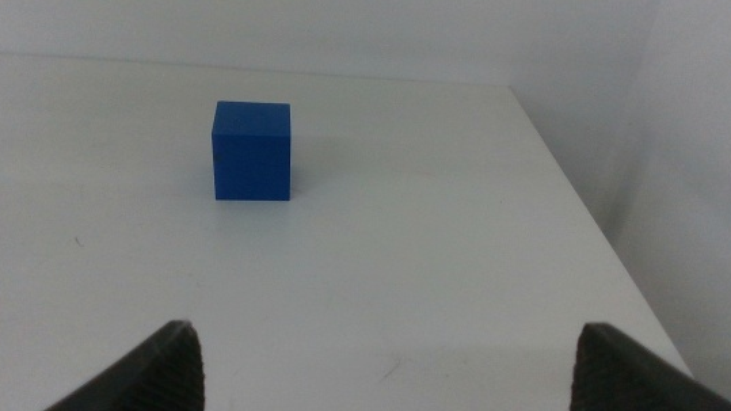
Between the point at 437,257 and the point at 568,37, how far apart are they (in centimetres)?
36.4

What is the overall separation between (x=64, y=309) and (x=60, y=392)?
0.188 ft

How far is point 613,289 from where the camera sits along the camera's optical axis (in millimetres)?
384

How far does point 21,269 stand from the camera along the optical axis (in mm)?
344

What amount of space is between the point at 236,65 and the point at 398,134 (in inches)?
8.01

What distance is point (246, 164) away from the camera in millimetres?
414

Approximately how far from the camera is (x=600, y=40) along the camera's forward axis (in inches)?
25.52

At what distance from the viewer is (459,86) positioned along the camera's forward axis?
2.195ft

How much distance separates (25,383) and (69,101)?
13.18 inches

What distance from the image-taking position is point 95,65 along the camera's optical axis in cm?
61.9

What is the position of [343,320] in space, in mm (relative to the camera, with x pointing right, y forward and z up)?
(-12, 335, -63)

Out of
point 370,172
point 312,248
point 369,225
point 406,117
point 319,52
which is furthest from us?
point 319,52

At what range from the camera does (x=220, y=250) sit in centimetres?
37.7

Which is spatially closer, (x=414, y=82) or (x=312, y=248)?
(x=312, y=248)

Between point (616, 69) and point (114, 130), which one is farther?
point (616, 69)

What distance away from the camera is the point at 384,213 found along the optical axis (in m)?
0.434

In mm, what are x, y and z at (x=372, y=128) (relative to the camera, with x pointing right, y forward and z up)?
(6, 555, 70)

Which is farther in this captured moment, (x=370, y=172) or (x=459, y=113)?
(x=459, y=113)

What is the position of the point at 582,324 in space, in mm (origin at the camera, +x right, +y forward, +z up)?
(123, 351, -67)

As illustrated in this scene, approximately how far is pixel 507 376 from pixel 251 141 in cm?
21.6

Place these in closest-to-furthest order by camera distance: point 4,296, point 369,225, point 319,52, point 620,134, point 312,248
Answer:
1. point 4,296
2. point 312,248
3. point 369,225
4. point 319,52
5. point 620,134

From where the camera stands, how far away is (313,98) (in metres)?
0.602

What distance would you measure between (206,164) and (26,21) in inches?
11.51
